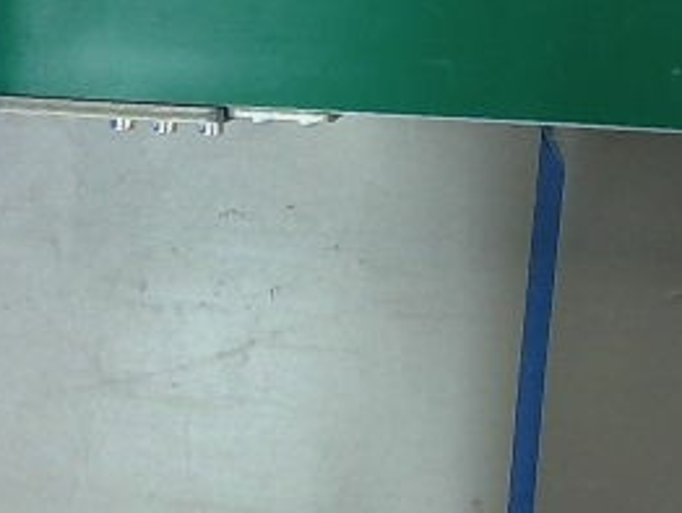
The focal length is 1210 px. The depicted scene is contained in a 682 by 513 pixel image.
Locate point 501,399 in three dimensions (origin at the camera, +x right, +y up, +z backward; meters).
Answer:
(0.062, -0.055, -0.466)

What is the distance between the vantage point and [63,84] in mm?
385

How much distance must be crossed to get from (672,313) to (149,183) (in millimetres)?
204

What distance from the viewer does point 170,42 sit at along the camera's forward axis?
0.38 m

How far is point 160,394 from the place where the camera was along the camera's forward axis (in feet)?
1.57

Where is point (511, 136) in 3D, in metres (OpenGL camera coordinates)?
(0.063, 0.045, -0.445)

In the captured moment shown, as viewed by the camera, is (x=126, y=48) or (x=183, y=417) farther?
(x=183, y=417)

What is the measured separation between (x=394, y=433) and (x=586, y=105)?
165 mm

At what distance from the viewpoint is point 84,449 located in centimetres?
48.8

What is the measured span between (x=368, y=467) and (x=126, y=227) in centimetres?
13.1

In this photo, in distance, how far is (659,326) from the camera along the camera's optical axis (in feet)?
1.49

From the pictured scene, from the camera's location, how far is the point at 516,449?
0.47m

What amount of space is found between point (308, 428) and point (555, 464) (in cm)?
9.7

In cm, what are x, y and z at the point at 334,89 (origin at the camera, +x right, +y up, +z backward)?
(-0.2, 5.2, -37.6)

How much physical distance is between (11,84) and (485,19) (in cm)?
15.0

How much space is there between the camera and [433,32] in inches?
14.57

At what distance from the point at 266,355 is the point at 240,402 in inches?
0.85

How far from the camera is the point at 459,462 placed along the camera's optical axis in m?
0.47

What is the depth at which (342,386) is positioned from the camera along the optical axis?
472 mm
